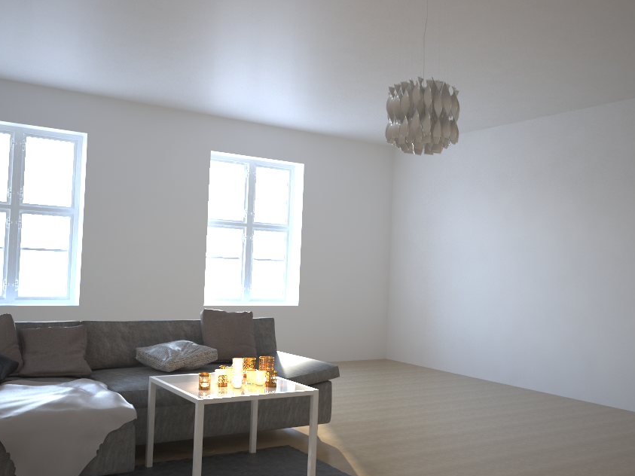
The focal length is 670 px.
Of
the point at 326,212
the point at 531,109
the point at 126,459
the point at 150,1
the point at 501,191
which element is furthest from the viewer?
the point at 326,212

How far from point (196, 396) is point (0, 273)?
414 centimetres

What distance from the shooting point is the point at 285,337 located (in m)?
7.91

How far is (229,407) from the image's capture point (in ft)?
13.6

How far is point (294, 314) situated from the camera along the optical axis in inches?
314

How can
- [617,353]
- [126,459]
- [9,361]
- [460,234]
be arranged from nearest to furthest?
1. [126,459]
2. [9,361]
3. [617,353]
4. [460,234]

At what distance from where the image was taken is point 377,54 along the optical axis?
16.7 feet

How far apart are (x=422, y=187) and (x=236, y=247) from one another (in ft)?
7.94

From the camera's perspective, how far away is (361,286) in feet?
27.9

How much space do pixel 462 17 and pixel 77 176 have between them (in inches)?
171

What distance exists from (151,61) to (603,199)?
4.20m

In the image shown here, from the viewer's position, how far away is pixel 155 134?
7.12 m

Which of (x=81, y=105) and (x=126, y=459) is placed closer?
(x=126, y=459)

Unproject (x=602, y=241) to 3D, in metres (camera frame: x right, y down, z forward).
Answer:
(2.64, 0.03, 6.10)

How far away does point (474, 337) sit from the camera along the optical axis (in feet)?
24.3

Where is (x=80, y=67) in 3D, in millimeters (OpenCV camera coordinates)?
(-2028, -1459, 5831)

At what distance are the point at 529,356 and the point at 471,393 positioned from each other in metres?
0.82

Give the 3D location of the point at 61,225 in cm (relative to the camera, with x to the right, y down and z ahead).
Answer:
(-258, -12, 685)

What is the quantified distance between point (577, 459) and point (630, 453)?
46cm

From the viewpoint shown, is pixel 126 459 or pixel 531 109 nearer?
pixel 126 459

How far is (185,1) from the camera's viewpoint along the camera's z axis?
14.0 feet

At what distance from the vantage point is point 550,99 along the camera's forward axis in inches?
241

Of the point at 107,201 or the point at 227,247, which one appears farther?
the point at 227,247
